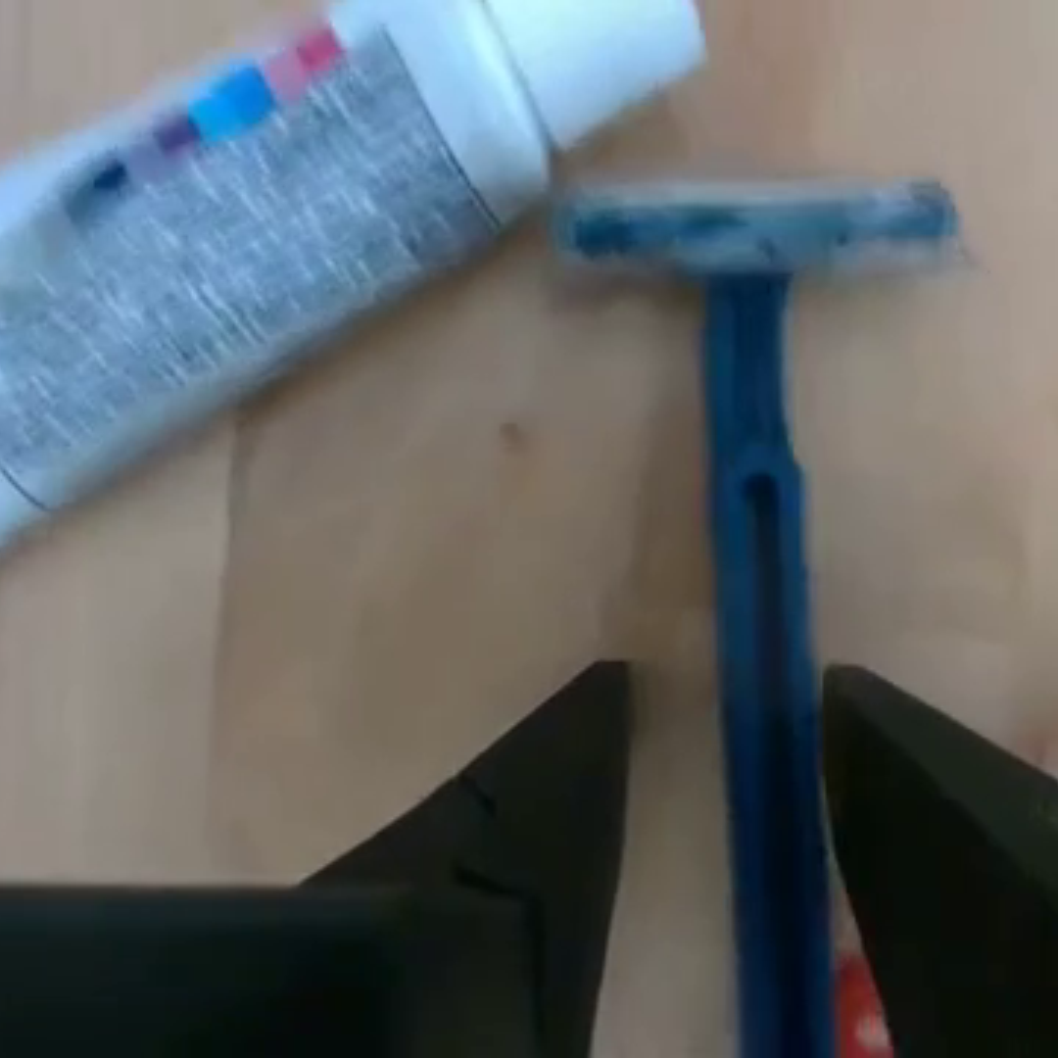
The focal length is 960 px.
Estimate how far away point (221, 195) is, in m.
0.091
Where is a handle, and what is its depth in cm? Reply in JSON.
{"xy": [765, 659], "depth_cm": 10.2}
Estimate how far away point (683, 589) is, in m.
0.106
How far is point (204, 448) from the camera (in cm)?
10.5
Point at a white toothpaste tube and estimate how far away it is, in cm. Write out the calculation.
Location: (86, 295)
Endpoints: (183, 89), (313, 346)
Span in pixels = √((313 − 183)² + (346 − 89)²) = 288 px
Physical span ≈ 2.7 cm
Distance from the camera = focal length × physical span ÷ span in pixels = 960 × 2.7 ÷ 288 = 9.0 cm
